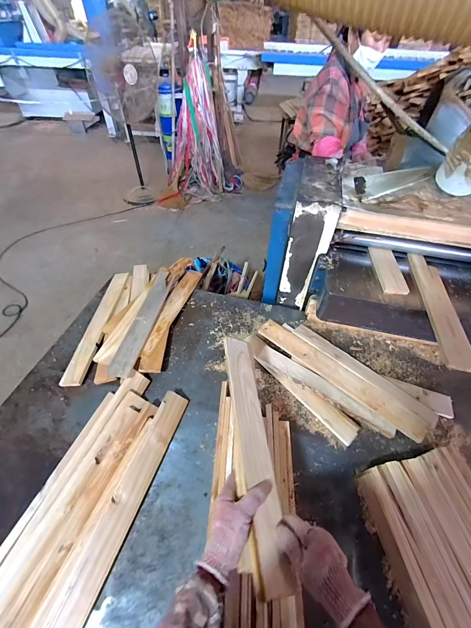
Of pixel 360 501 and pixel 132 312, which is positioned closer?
pixel 360 501

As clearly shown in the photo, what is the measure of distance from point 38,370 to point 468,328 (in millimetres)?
1303

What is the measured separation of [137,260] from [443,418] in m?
2.139

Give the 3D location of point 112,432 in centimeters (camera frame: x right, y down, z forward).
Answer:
(-32.6, 31.3, 71.8)

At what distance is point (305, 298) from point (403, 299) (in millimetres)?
329

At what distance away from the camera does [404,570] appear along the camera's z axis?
0.547 metres

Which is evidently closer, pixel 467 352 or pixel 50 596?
pixel 50 596

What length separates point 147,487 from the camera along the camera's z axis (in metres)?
0.669

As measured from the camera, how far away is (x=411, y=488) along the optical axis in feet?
2.061

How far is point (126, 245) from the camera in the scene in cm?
229.5

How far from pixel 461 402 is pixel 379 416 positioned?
0.285 m

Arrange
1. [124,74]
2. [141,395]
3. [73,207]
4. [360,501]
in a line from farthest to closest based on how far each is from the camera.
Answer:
[73,207]
[124,74]
[141,395]
[360,501]

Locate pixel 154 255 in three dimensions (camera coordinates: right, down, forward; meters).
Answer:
(-0.681, -0.491, 2.272)

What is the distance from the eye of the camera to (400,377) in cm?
89.8

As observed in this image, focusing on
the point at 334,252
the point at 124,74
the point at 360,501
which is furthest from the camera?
the point at 124,74

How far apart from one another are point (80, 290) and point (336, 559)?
208.5 centimetres

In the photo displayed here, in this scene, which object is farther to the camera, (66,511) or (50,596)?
(66,511)

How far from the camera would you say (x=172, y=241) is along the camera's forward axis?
2369 mm

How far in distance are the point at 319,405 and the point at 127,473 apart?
0.543 meters

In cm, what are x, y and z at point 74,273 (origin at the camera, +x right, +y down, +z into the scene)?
(-122.5, -30.8, 206.3)

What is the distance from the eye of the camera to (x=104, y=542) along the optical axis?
0.582 m

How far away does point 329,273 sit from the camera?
2.701 feet

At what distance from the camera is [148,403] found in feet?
2.593
